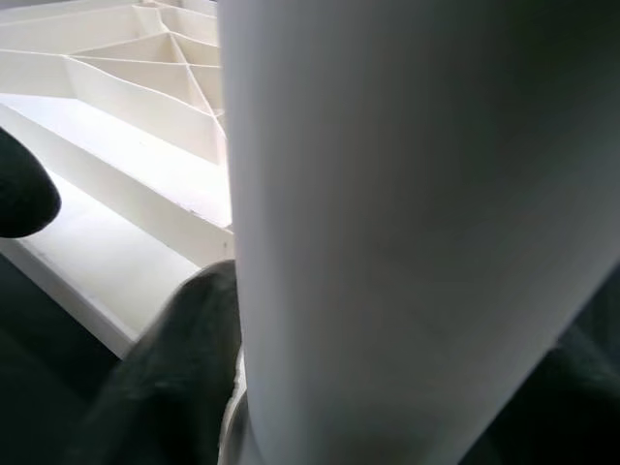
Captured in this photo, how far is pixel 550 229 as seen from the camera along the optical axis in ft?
0.158

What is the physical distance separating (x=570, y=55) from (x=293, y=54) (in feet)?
0.090

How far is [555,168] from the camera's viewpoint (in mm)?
44

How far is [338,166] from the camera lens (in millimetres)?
46

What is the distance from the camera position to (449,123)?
4.1 cm

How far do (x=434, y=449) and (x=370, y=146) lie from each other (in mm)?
47

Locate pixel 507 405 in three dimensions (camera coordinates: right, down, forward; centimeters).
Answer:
(3.0, 2.7, 6.0)

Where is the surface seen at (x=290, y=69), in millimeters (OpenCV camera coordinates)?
(-2, -18, 44)

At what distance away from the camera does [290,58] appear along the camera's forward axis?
0.043 meters

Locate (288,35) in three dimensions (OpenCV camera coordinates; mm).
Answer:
(-2, -21, 42)

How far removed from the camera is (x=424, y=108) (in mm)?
41

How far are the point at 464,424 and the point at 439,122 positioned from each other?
0.045 meters

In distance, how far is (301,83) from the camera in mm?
44

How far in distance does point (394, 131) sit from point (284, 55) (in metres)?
0.015

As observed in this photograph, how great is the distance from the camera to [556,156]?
0.141 ft

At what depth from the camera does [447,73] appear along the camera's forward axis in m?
0.039
